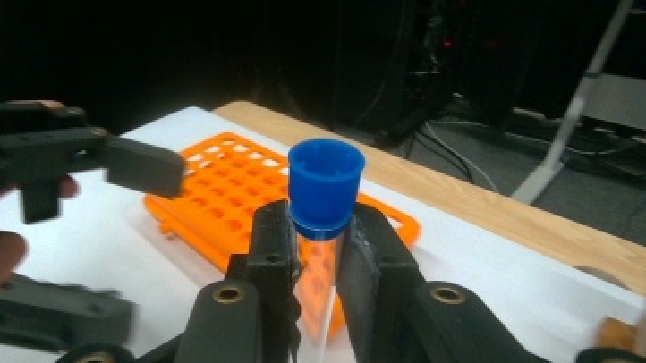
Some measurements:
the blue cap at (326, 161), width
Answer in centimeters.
about 1.3 centimeters
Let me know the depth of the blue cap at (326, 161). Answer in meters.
about 0.080 meters
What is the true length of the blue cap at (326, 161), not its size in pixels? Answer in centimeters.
about 2.0 centimeters
